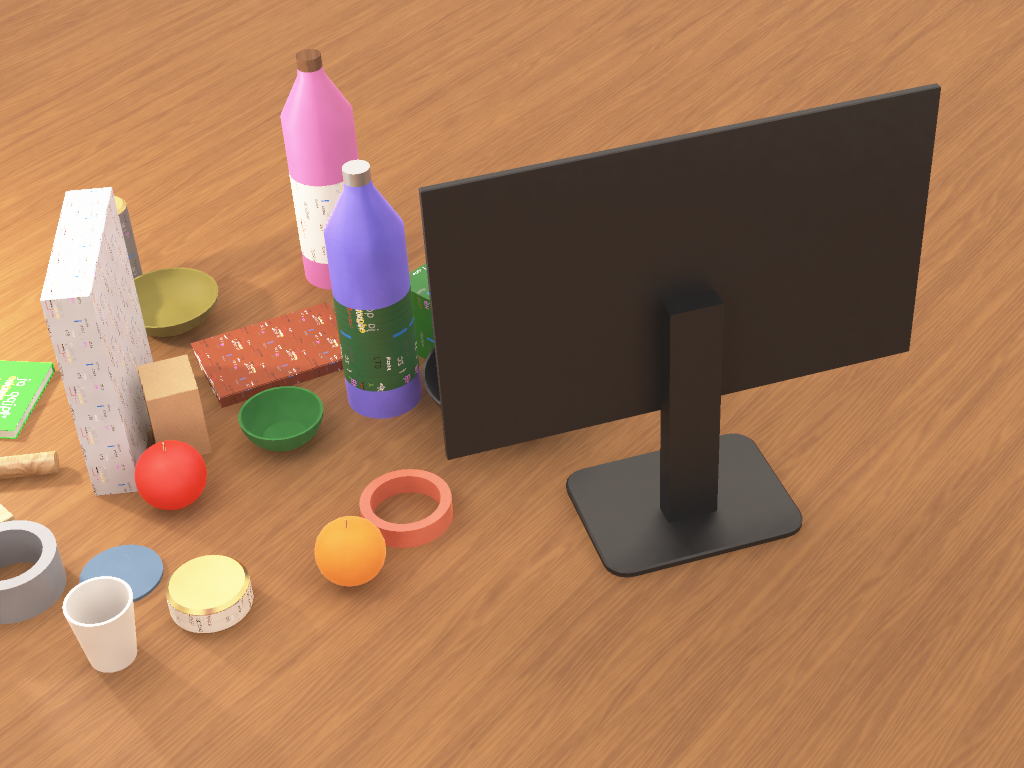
What's the range from the camera to the box at x=174, y=403, in metres? Answer in JSON.
=> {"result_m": 1.82}
need distance the monitor at x=677, y=304 to the box at x=174, y=403
Use metres. Answer in JSON.
=> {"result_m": 0.59}
What's the camera depth reading for the monitor at x=677, y=304, in metres? Answer in JSON.
=> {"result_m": 1.58}
